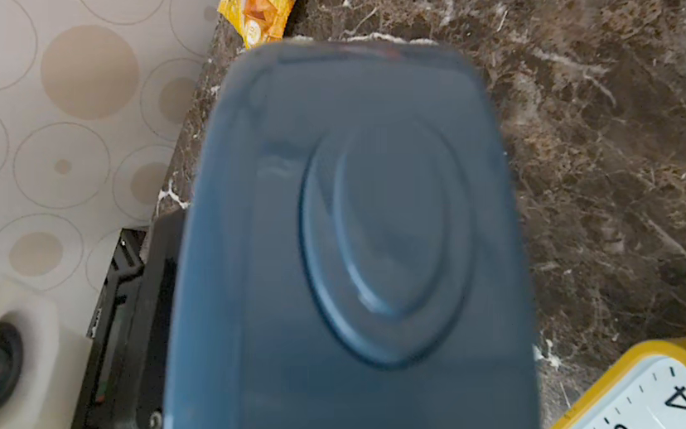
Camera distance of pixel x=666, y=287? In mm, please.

253

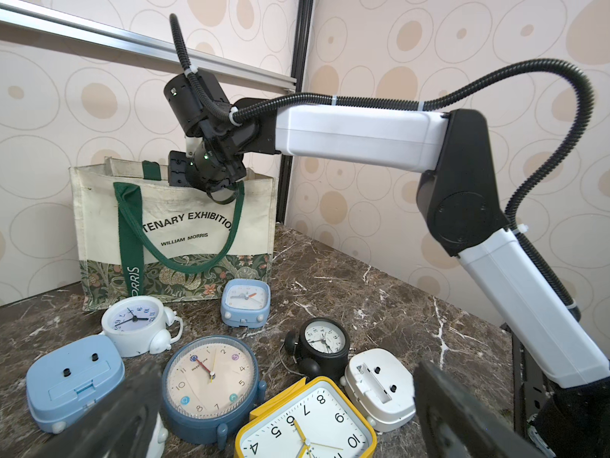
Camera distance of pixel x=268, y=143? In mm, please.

305

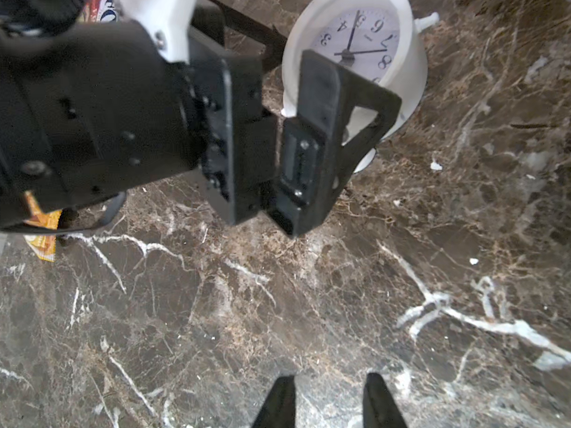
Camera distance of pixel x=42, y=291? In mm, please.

433

